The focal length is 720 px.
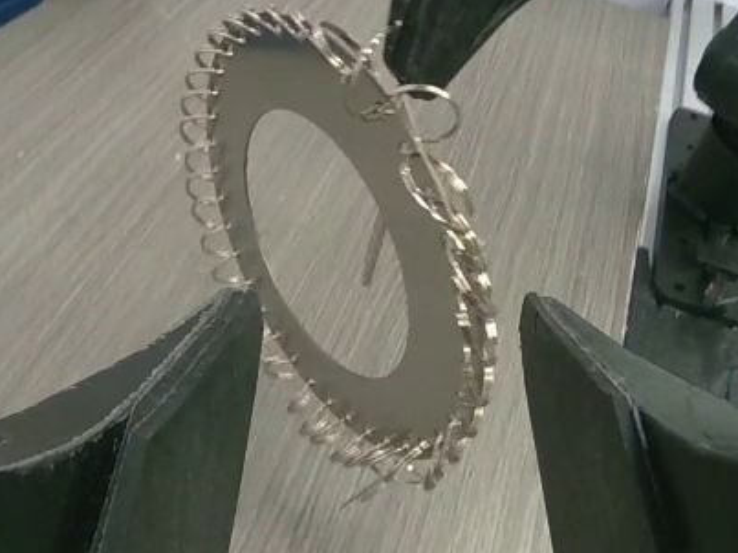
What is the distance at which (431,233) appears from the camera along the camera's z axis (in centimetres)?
15.8

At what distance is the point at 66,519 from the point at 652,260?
0.42 m

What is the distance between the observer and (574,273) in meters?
0.43

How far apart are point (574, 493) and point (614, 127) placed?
46.4 cm

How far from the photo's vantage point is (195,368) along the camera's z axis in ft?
0.35

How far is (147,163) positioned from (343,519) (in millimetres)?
245

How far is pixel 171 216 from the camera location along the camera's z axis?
41.9 cm

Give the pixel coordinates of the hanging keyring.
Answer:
(299,79)

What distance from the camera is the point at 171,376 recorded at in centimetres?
10.1

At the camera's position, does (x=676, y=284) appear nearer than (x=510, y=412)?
No

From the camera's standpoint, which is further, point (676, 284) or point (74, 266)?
point (676, 284)

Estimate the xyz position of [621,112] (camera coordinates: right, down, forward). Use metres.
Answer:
(0.194, -0.126, 0.536)

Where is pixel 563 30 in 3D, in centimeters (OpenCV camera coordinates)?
(16.8, -21.3, 60.0)

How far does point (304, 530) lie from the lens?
1.049ft

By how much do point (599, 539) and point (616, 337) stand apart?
1.066 feet

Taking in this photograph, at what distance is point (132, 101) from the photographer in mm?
476

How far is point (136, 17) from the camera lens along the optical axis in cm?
53.5

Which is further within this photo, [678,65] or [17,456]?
[678,65]
